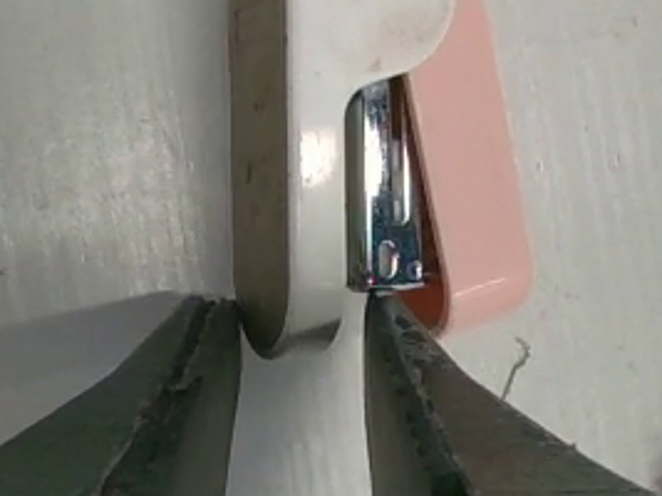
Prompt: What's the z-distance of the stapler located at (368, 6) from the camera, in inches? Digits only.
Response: 5.1

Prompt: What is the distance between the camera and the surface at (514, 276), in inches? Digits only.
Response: 5.8

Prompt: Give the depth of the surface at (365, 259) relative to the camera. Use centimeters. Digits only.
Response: 13.6

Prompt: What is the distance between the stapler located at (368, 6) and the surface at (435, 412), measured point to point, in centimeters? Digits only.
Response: 5.9

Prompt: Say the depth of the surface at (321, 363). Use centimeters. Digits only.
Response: 16.0

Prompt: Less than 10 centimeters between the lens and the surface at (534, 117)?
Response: no

